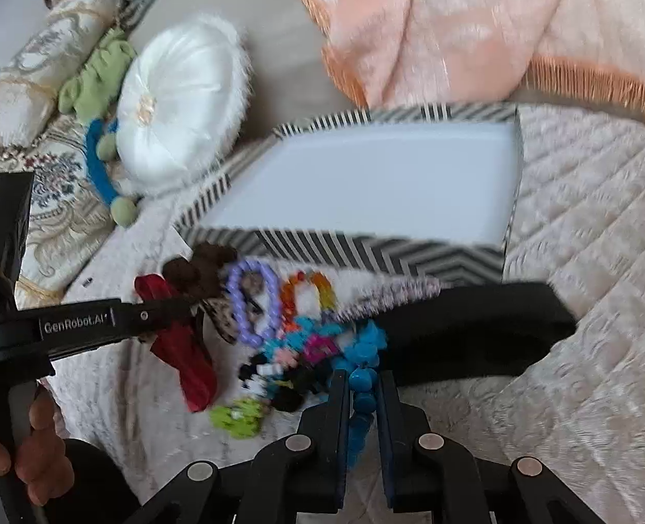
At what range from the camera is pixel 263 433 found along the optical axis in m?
0.158

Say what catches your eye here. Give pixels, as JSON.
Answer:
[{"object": "blue bead bracelet", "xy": [360, 398]}, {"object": "black band", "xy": [466, 331]}]

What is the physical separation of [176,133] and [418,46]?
0.422 meters

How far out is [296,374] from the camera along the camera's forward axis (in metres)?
0.159

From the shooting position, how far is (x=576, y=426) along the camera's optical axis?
3.79 inches

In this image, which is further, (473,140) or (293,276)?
(473,140)

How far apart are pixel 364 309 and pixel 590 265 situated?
154 mm

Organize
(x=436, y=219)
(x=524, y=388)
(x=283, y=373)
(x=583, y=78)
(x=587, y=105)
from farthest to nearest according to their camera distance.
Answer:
(x=587, y=105), (x=583, y=78), (x=436, y=219), (x=283, y=373), (x=524, y=388)

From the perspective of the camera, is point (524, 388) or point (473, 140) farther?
point (473, 140)

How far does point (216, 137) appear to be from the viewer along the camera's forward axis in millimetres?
504

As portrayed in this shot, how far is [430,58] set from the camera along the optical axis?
0.378m

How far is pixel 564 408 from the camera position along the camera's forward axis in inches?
4.14

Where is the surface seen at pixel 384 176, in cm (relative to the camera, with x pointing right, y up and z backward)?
(5.9, 8.5, -30.1)

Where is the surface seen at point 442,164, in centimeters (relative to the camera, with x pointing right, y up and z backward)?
(11.3, 9.7, -28.3)

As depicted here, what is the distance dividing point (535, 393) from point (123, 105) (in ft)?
2.729

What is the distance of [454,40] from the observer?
1.106ft

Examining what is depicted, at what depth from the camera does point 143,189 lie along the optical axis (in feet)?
2.008

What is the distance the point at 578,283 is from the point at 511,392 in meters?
0.088
